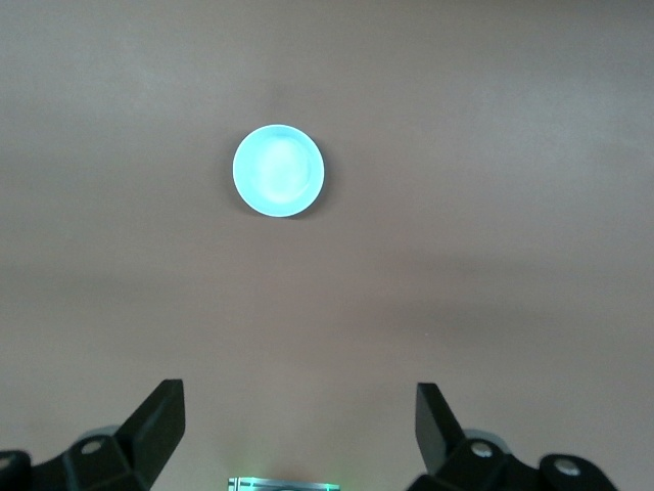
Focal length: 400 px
Question: Can you see a blue bowl? Reply YES or NO.
Answer: YES

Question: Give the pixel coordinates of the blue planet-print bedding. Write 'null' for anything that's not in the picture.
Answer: null

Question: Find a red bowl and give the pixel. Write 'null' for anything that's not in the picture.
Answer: null

